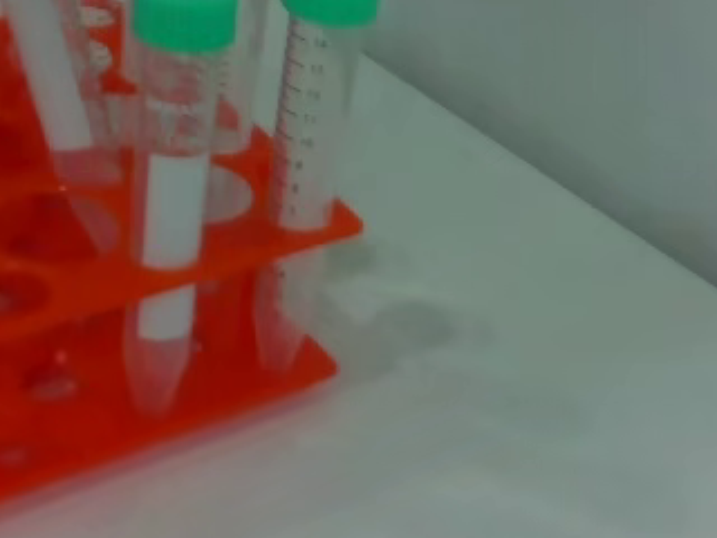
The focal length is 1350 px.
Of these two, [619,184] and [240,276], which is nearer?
[240,276]

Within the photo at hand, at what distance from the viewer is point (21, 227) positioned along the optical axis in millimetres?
316

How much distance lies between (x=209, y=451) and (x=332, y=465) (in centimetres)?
3.1

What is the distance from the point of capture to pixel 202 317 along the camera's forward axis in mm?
345

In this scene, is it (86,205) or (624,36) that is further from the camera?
(624,36)

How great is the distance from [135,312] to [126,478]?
0.141ft

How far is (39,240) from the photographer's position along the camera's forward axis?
31.5 centimetres

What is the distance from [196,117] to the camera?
0.283 meters

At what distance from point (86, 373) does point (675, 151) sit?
20.6 cm

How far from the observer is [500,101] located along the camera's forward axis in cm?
48.7

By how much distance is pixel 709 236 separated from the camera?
43.6 centimetres

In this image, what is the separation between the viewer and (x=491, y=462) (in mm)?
351

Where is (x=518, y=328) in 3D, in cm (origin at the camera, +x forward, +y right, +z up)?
(39.8, 4.7, -1.7)

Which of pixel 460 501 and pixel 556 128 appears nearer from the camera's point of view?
pixel 460 501

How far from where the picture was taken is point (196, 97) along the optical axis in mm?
279

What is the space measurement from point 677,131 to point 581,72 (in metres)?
0.042

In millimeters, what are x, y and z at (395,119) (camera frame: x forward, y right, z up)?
(488, 13, 54)

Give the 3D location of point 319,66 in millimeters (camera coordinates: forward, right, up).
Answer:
(300, -9, 45)

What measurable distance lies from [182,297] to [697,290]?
0.623 feet

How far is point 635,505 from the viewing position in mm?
347

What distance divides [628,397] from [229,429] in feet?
0.372
